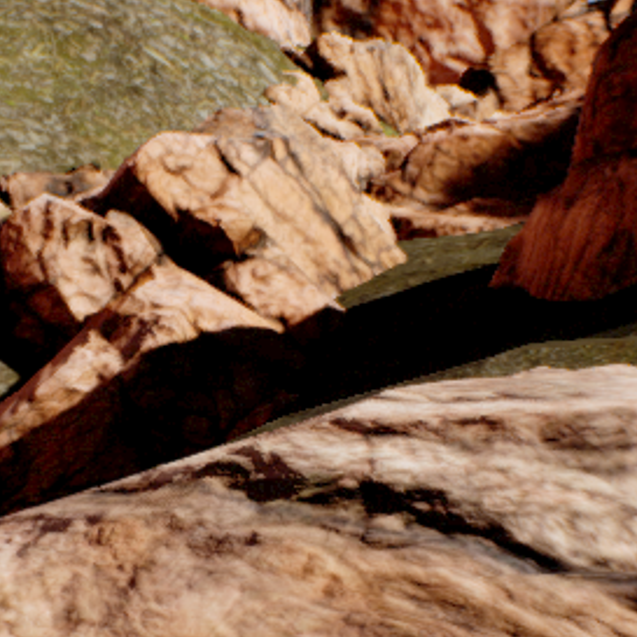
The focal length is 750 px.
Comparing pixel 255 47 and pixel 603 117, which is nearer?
pixel 603 117

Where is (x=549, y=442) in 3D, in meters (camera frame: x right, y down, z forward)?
(0.85, 0.49, 2.94)

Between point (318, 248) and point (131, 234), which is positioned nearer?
point (131, 234)

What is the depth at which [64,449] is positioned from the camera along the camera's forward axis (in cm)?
1694

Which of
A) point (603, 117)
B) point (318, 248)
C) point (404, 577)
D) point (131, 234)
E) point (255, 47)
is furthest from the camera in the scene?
point (255, 47)

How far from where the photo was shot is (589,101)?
57.0ft

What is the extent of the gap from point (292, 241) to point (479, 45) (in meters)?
45.9

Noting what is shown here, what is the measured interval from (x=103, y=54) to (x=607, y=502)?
43871 mm

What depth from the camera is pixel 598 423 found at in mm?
2918

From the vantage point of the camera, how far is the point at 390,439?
3155 millimetres

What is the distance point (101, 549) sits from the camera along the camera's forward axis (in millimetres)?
2708

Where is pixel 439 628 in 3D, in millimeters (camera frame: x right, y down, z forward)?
(275, 729, 1705)

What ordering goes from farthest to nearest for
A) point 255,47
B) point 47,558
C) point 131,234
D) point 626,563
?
point 255,47, point 131,234, point 47,558, point 626,563

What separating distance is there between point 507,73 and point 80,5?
35.0 metres

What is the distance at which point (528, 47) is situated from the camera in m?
66.4

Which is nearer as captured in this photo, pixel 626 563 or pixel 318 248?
pixel 626 563

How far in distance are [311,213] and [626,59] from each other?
13317 millimetres

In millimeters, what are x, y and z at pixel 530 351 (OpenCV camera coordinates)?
(1767, 347, 6809)

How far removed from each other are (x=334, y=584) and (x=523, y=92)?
218 ft

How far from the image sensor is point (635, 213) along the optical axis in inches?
542

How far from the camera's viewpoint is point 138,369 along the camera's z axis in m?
18.3

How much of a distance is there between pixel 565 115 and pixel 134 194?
24.6 meters

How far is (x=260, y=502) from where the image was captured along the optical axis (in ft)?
9.64
